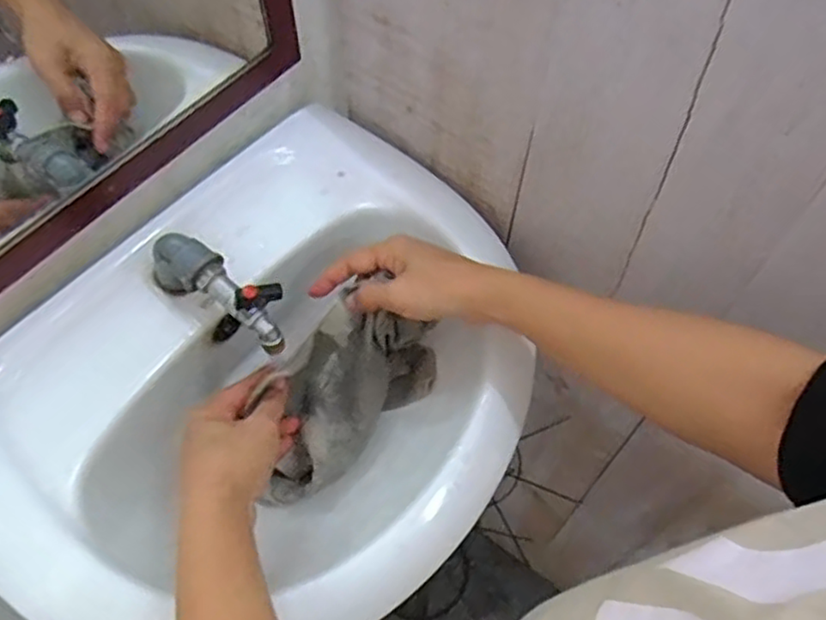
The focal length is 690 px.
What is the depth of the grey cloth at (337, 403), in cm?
55.3
